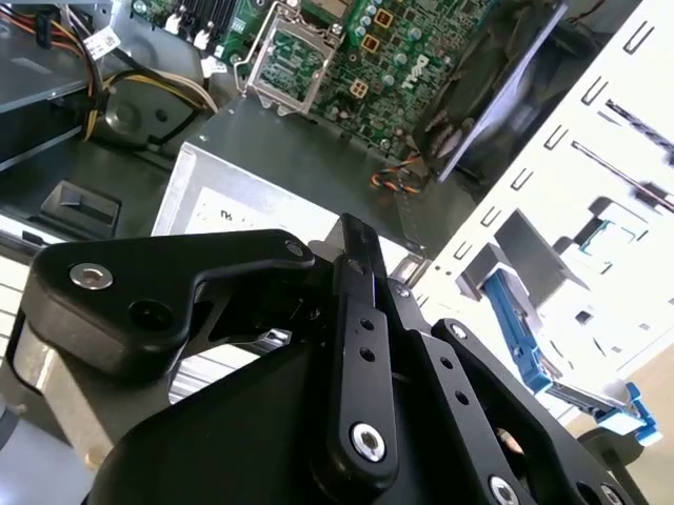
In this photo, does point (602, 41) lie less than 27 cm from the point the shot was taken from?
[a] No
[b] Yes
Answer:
[b]
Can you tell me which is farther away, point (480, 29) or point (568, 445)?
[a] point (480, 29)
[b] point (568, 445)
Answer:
[a]
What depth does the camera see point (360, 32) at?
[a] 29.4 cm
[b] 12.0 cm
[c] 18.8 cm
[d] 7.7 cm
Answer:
[a]
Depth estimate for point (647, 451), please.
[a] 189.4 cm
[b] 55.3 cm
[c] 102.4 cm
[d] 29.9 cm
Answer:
[a]
